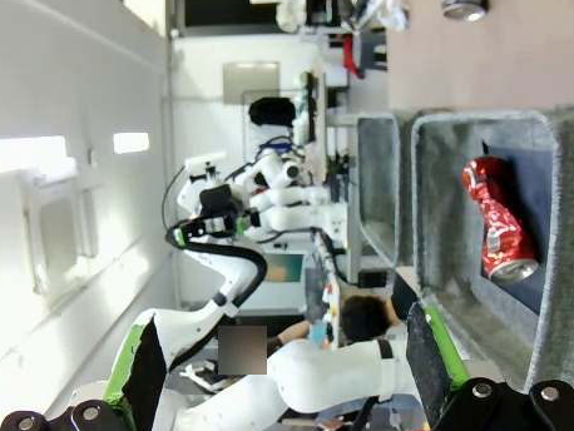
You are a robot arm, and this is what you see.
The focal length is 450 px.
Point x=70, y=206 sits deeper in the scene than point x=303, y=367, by 2.24 m.
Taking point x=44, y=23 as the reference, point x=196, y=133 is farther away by 2.88 m.
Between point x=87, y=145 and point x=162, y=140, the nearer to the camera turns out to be point x=87, y=145.
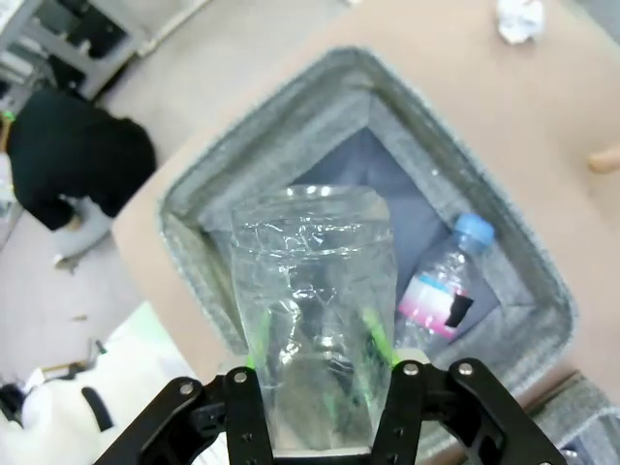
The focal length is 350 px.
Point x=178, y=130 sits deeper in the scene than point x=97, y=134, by 0.37 m.
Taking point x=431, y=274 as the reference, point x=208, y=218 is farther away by 0.07 m.
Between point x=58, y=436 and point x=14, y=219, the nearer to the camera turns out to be point x=58, y=436.
